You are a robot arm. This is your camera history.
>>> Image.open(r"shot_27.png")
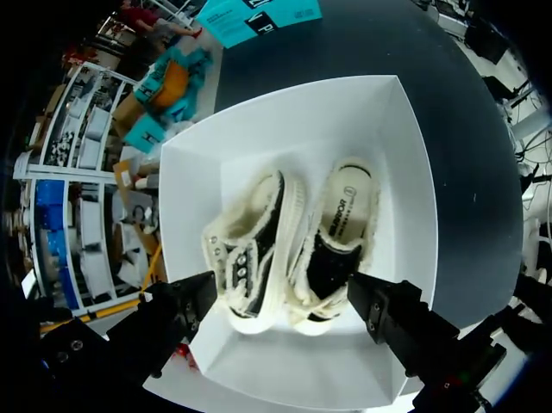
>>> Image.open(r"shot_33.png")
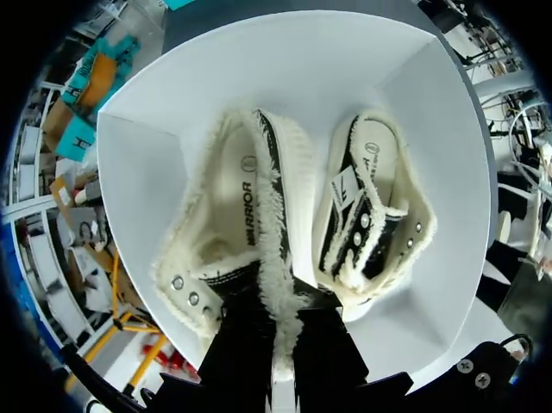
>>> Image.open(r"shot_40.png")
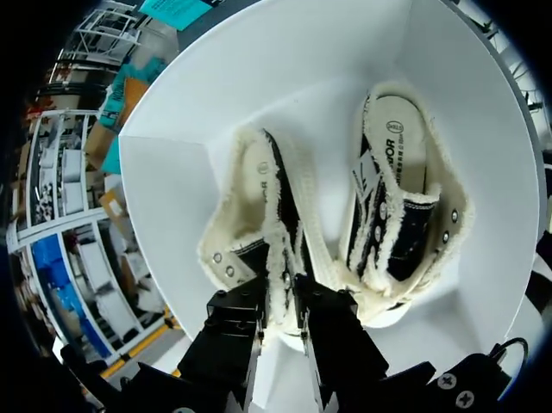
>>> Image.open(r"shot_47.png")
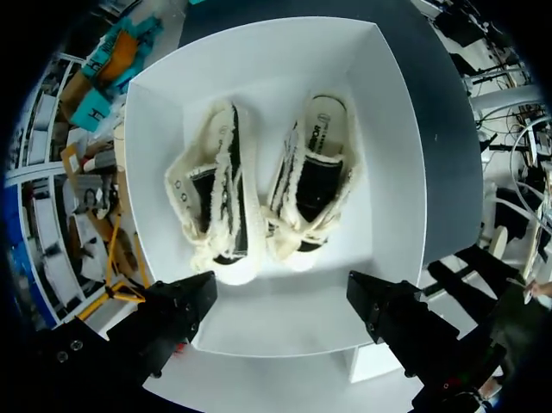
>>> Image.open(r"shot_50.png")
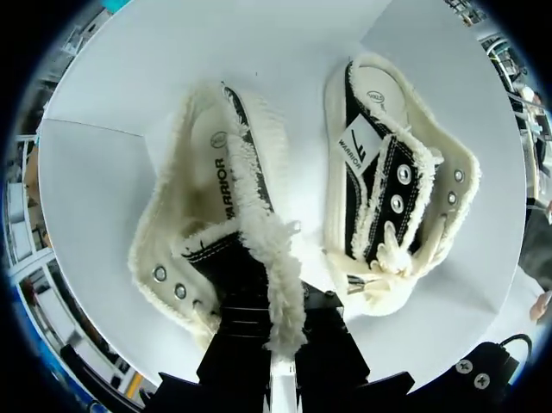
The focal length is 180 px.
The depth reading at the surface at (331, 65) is 14 centimetres.
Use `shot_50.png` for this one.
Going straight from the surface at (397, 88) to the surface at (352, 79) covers 6 centimetres.
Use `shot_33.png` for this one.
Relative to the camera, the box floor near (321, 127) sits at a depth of 20 centimetres.
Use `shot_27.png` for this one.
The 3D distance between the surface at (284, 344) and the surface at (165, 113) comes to 182 centimetres.
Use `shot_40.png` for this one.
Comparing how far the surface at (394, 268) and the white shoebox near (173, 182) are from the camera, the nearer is the surface at (394, 268).
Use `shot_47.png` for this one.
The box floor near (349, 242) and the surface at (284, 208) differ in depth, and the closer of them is the surface at (284, 208).
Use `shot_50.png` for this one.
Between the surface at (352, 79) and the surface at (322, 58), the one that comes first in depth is the surface at (352, 79).
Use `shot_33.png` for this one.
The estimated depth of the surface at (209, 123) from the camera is 20 centimetres.
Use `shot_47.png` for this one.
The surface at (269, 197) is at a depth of 26 centimetres.
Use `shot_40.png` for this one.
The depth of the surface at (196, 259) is 17 centimetres.
